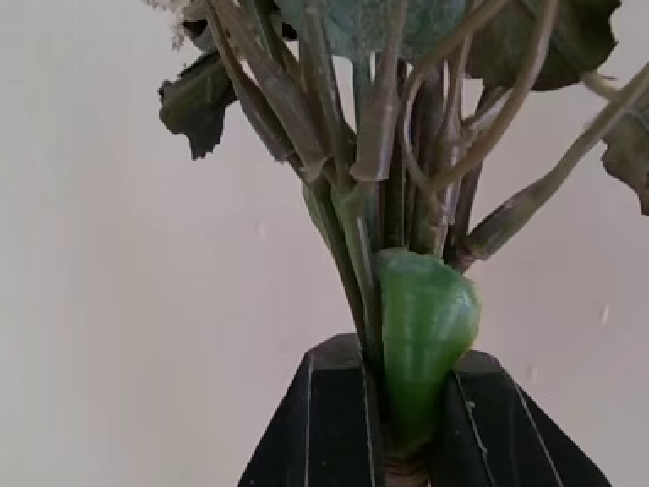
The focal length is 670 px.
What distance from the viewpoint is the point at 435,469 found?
0.08 metres

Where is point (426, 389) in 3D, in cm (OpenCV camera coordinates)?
(1.2, 1.8, 8.0)

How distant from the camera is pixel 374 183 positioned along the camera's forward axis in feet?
0.27

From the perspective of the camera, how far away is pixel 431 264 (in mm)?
80

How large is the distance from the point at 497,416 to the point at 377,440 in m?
0.01

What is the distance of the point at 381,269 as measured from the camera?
0.08 metres

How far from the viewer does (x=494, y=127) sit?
8.5 cm

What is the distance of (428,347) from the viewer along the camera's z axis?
3.08 inches

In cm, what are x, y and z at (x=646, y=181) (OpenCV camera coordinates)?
(4.6, -0.9, 9.6)

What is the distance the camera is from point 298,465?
0.212ft

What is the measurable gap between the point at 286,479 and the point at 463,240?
0.04m

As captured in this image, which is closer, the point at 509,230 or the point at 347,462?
the point at 347,462

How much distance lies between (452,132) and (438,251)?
0.050 feet

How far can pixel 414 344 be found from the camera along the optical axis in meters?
0.08

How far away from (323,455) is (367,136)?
37 millimetres

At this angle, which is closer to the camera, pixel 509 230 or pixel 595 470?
pixel 595 470

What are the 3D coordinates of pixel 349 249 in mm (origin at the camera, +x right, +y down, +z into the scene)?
(3, 1, 86)

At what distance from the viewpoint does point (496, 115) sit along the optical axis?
89 mm
